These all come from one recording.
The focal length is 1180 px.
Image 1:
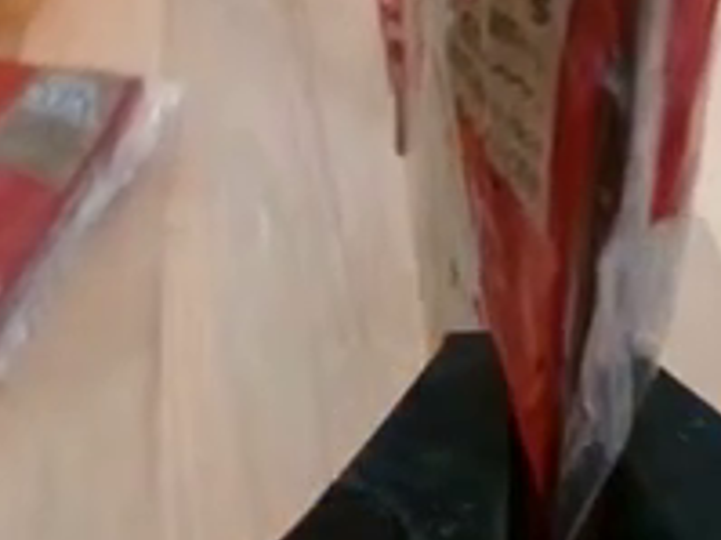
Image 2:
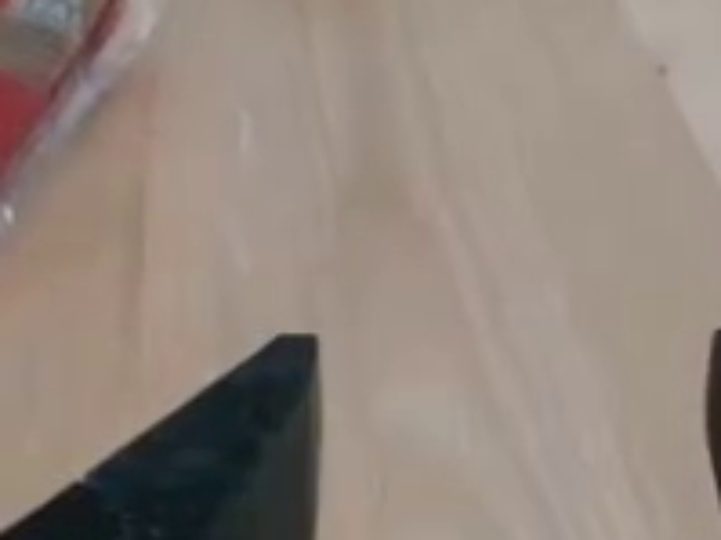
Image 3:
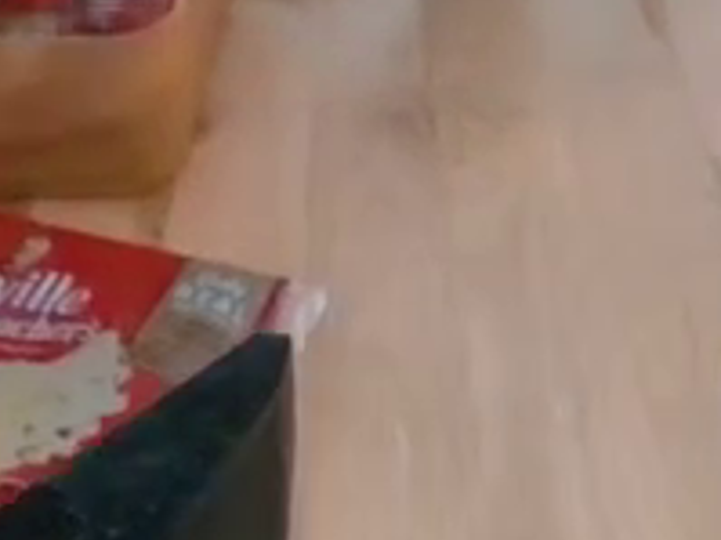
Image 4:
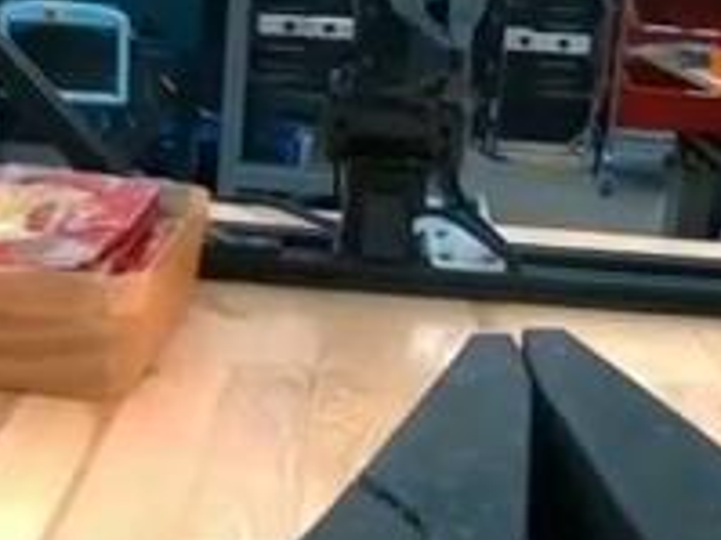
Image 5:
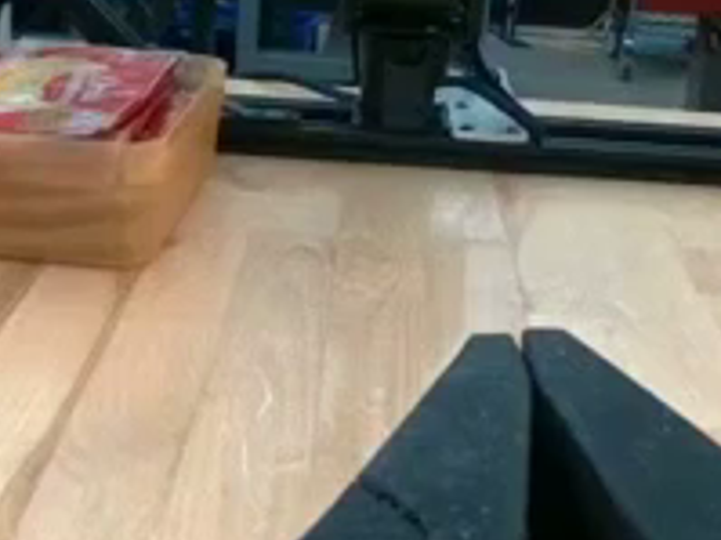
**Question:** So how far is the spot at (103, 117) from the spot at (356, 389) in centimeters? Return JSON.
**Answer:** {"value_cm": 19.8}

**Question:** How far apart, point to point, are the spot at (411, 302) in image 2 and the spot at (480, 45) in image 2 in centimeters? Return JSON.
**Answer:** {"value_cm": 10.2}

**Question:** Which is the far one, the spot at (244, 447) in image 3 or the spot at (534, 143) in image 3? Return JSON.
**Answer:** {"value": "spot at (534, 143) in image 3"}

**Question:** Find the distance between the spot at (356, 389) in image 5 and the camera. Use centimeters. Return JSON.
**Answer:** {"value_cm": 48.3}

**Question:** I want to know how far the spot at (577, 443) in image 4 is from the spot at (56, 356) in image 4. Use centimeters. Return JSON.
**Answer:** {"value_cm": 51.7}

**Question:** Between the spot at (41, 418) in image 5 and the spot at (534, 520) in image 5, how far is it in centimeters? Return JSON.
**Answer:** {"value_cm": 38.4}

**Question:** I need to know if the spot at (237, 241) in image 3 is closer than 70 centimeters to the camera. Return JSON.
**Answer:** {"value": true}

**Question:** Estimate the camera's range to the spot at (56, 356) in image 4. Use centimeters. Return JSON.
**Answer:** {"value_cm": 57.3}

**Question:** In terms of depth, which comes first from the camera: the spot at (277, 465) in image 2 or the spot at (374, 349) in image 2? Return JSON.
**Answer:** {"value": "spot at (277, 465) in image 2"}

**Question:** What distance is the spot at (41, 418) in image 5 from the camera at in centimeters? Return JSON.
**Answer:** {"value_cm": 44.9}

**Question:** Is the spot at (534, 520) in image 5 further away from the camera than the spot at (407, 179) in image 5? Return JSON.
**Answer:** {"value": false}

